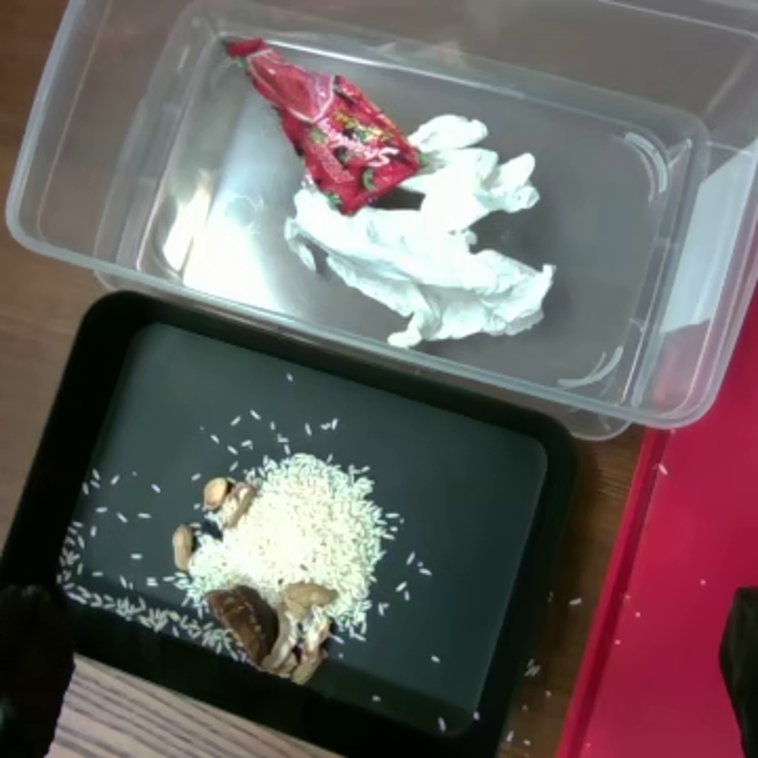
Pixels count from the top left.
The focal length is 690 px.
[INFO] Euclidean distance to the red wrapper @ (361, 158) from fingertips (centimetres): 30.7
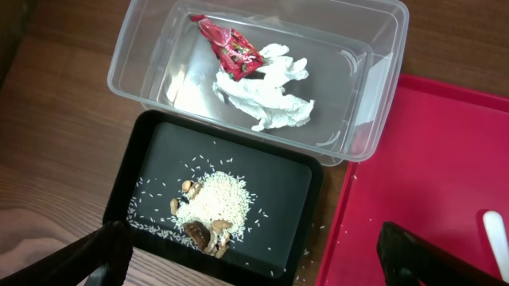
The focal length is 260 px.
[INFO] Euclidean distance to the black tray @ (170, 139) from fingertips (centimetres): 32.6
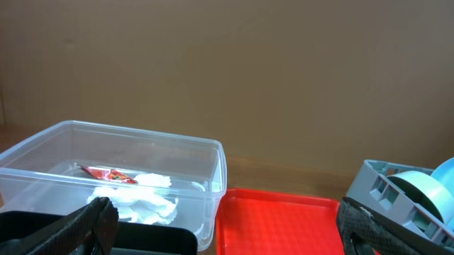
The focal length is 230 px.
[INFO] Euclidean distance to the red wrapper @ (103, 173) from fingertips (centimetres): 42.2
